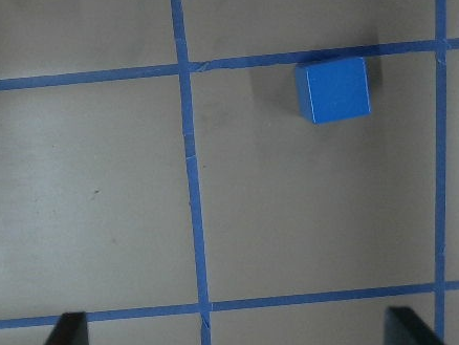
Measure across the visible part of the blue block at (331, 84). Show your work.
Real size ≈ 4.9 cm
Opposite edges: (329, 61), (336, 119)
Size in the image = √((336 - 329)² + (119 - 61)²) = 58 px
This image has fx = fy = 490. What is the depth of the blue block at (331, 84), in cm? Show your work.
Distance = focal length × real size / size in the image = 490 × 4.9 / 58 = 41.4 cm
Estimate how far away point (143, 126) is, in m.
0.460
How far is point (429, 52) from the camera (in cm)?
44.9
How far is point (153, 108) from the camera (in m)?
0.457
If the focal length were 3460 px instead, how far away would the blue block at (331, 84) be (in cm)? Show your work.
Distance = focal length × real size / size in the image = 3460 × 4.9 / 58 = 292.3 cm
